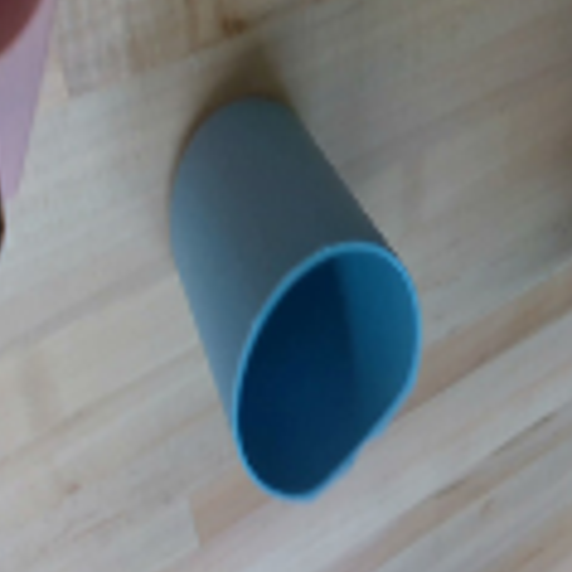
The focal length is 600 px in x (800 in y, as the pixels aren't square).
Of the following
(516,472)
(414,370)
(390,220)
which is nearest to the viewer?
(414,370)

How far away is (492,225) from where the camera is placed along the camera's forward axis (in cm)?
37.1

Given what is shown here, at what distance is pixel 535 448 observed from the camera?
0.49 metres

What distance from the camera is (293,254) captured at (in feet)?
0.66

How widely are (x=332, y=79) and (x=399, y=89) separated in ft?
0.13

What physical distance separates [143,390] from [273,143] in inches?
5.06

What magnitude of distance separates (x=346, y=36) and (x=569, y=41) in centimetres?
14.5

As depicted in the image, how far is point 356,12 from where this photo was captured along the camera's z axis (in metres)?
0.28

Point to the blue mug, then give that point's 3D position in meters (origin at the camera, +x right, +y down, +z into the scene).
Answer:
(302, 302), at (0.008, 0.006, 0.296)

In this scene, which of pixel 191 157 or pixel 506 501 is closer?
pixel 191 157

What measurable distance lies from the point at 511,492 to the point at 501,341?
0.438 feet

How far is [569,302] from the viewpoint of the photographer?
1.425ft

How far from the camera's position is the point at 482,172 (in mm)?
351

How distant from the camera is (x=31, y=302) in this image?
0.27 metres

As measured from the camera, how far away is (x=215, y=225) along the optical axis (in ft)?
0.76

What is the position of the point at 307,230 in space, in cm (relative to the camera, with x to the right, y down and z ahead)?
(0.8, -1.4, 20.7)

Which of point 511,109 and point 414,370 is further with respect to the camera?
point 511,109

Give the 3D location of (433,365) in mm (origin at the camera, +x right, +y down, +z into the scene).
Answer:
(99, 40, 399)
